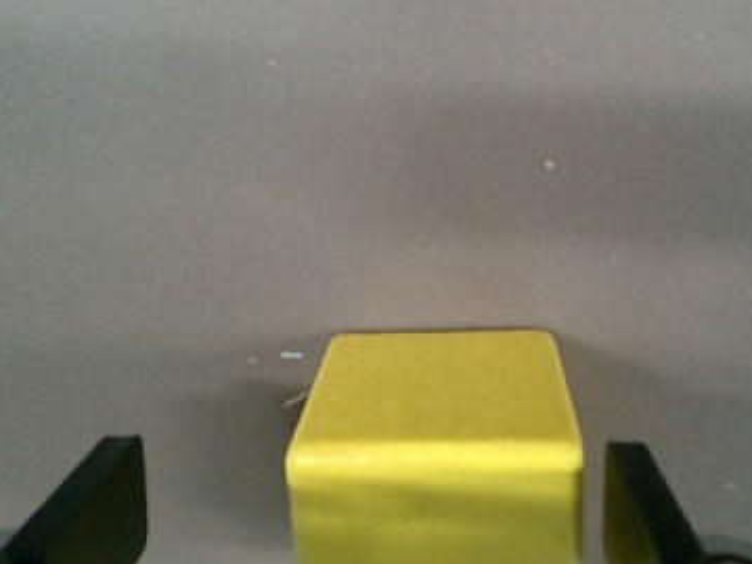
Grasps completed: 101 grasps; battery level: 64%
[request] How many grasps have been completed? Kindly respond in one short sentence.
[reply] A total of 101 grasps have been completed.
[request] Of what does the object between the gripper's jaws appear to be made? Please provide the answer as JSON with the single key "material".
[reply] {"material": "plastic or painted wood"}
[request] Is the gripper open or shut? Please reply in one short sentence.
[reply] The gripper is open.
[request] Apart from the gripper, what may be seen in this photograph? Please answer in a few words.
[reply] A yellow block, a grey surface and small pale specks.
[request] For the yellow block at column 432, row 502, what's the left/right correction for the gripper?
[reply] right 0.4in
